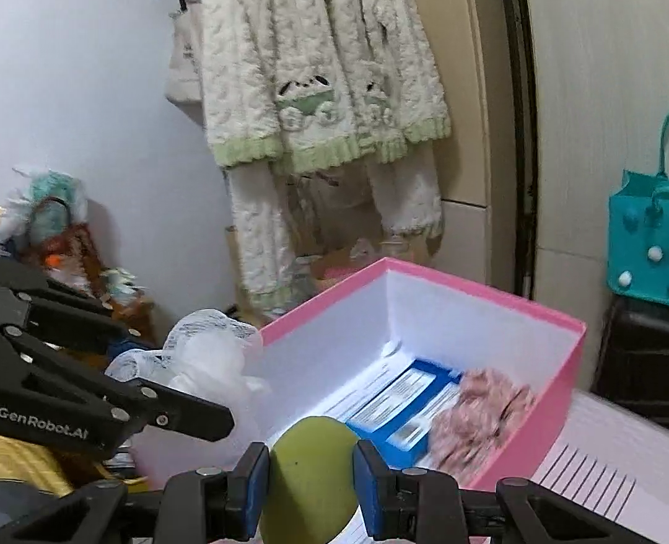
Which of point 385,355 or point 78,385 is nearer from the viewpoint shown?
point 78,385

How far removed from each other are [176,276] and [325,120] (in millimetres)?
834

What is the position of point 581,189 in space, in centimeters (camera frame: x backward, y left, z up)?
(-89.2, -53.4, 19.8)

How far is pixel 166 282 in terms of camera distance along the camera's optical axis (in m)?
1.47

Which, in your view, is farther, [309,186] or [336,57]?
[309,186]

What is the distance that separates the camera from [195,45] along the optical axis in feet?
3.75

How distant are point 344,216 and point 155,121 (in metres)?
0.67

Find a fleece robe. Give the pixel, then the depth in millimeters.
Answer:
(317,75), 865 millimeters

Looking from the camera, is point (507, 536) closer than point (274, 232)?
Yes

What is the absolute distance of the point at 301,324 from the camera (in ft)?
1.25

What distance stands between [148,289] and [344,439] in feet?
4.64

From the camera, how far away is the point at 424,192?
1.22 metres

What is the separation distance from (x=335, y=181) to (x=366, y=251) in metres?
0.29

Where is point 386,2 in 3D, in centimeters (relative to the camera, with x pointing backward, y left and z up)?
(-92.2, -12.5, 62.1)

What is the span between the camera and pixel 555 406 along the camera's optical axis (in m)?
0.29

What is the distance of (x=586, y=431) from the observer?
349mm

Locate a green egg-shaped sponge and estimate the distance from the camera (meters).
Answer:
(311,491), 0.130 meters

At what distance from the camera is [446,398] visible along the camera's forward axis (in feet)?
1.27

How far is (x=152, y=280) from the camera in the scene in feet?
4.67
